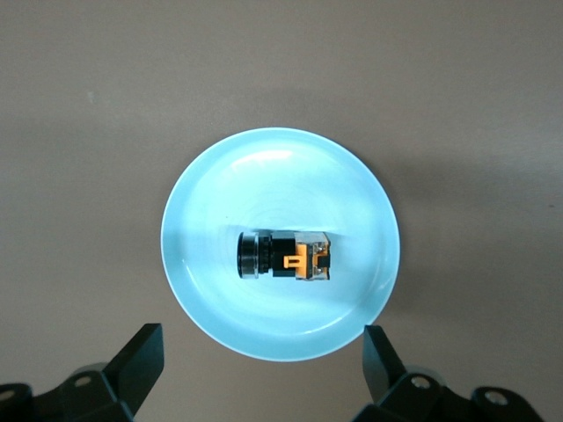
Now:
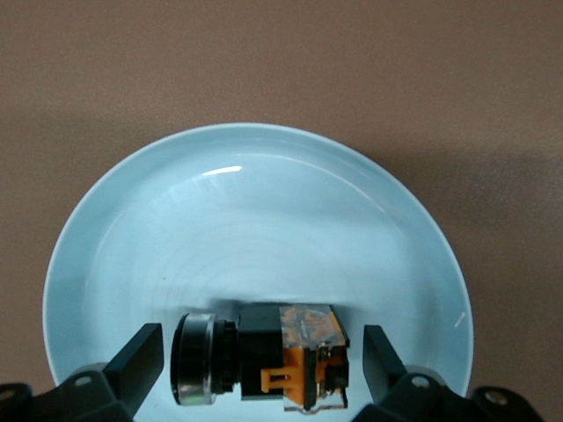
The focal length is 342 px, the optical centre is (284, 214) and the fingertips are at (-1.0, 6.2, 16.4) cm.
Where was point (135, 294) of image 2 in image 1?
[209, 226]
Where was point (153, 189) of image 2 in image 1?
[223, 164]
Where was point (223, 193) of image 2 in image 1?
[263, 167]
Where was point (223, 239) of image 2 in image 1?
[262, 193]
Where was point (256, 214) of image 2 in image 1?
[282, 178]
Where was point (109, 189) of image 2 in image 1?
[199, 164]
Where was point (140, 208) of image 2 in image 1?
[214, 175]
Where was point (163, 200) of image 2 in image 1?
[227, 171]
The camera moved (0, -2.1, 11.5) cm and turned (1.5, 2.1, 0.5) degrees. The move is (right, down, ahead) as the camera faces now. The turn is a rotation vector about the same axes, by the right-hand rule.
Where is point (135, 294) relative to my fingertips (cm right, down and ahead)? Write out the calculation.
Same point in image 1: (209, 226)
Lens distortion: small
With the camera's turn undone = (209, 226) rotated by (-1.5, -2.1, -0.5) degrees = (196, 236)
Disparity in x = 196 - 135 = 61 px
Pixels from centre = 196 - 284 = -88 px
Depth = (focal length × move right - pixels from centre × move ahead) / disparity = (342 × 0 - (-88) × 11.5) / 61 = (0 - (-1012)) / 61 = 1012 / 61 = 16.6 cm
Right of the camera = (x - centre x) × depth / focal length = (135 - 284) × 16.6 / 342 = -7.2 cm
Down from the camera = (y - centre y) × depth / focal length = (294 - 214) × 16.6 / 342 = 3.9 cm
Offset = (right, down, depth) - fingertips = (-7.2, 3.9, 16.6) - (-1.0, 6.2, 16.4) = (-6.2, -2.3, 0.2) cm
If I closed now, would that point be between the fingertips? no
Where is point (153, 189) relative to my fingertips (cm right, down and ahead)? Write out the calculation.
Same point in image 1: (223, 164)
Lens distortion: small
With the camera's turn undone = (223, 164) rotated by (-1.5, -2.1, -0.5) degrees = (210, 173)
Disparity in x = 210 - 153 = 57 px
Pixels from centre = 210 - 284 = -74 px
Depth = (focal length × move right - pixels from centre × move ahead) / disparity = (342 × 0 - (-74) × 11.5) / 57 = (0 - (-851)) / 57 = 851 / 57 = 14.9 cm
Right of the camera = (x - centre x) × depth / focal length = (153 - 284) × 14.9 / 342 = -5.7 cm
Down from the camera = (y - centre y) × depth / focal length = (189 - 214) × 14.9 / 342 = -1.1 cm
Offset = (right, down, depth) - fingertips = (-5.7, -1.1, 14.9) - (-1.0, 6.2, 16.4) = (-4.7, -7.3, -1.5) cm
If I closed now, would that point be between the fingertips? no
